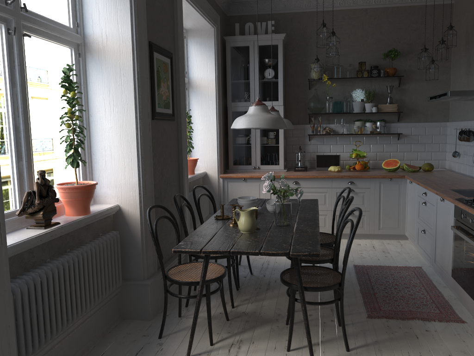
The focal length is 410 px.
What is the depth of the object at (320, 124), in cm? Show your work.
Edge pixels: (320, 116), (319, 134)
True span ≈ 26.5 cm
Span in the image = sqrt((320 - 319)^2 + (134 - 116)^2) = 18 px
Depth = focal length * true span / span in the image = 410 * 26.5 / 18 = 603.6 cm
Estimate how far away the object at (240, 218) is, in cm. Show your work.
Edge pixels: (240, 206), (241, 230)
True span ≈ 18.4 cm
Span in the image = sqrt((241 - 240)^2 + (230 - 206)^2) = 24 px
Depth = focal length * true span / span in the image = 410 * 18.4 / 24 = 314.3 cm
